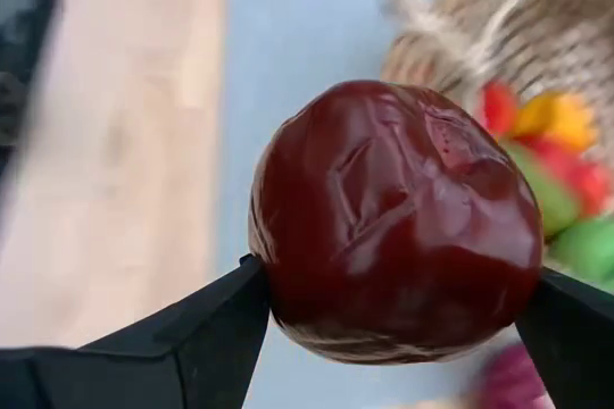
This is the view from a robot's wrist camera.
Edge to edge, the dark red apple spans 7 cm.
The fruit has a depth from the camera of 9 cm.
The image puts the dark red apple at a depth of 8 cm.
